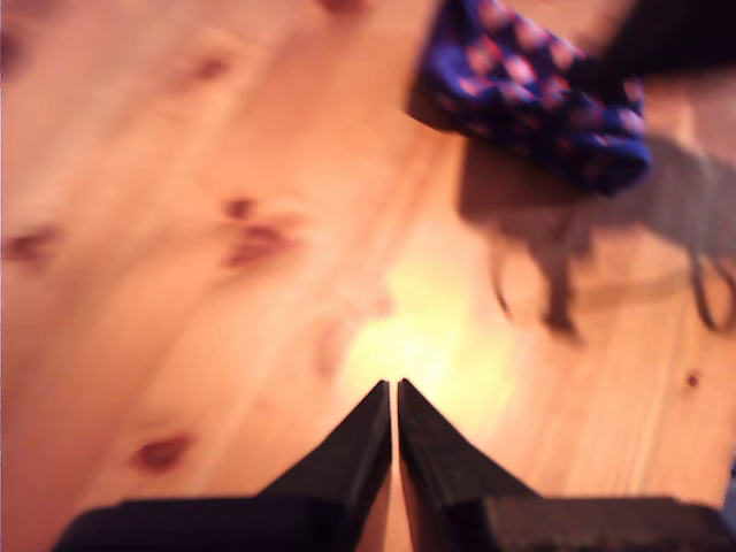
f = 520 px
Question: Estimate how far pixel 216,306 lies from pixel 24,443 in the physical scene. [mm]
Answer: roughly 122 millimetres

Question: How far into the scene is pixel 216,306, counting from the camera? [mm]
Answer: roughly 311 millimetres

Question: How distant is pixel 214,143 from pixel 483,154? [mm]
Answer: roughly 180 millimetres

